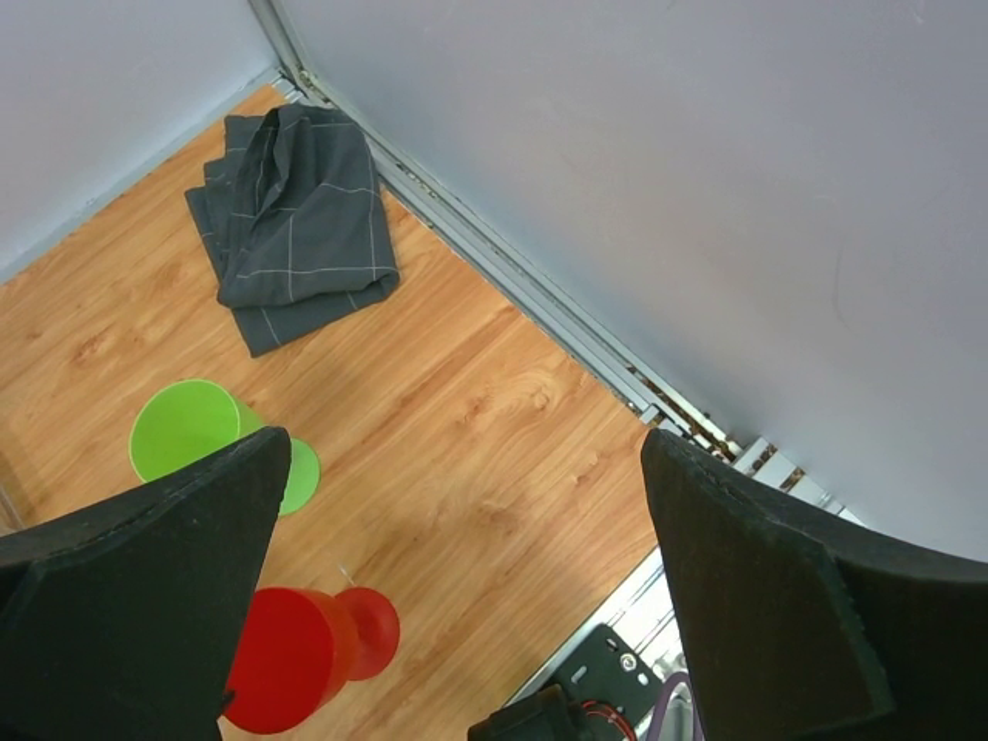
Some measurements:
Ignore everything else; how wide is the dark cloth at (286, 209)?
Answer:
20.3 centimeters
